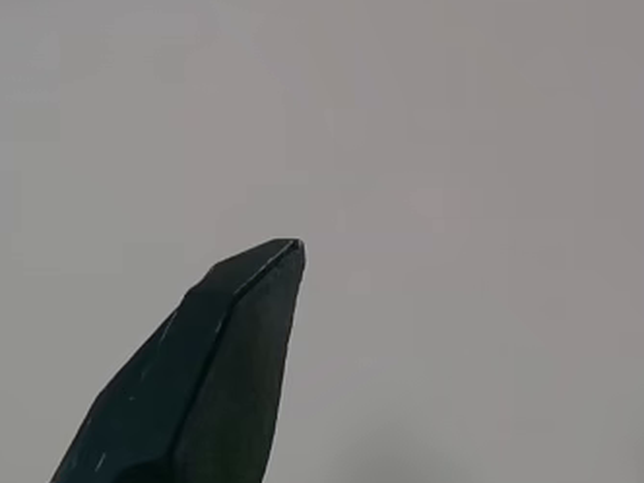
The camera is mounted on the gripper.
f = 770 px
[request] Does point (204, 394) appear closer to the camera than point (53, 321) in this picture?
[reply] Yes.
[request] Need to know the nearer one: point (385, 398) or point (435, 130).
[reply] point (385, 398)
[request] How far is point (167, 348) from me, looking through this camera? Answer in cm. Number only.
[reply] 9.2
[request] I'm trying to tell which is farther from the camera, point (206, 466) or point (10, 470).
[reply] point (10, 470)
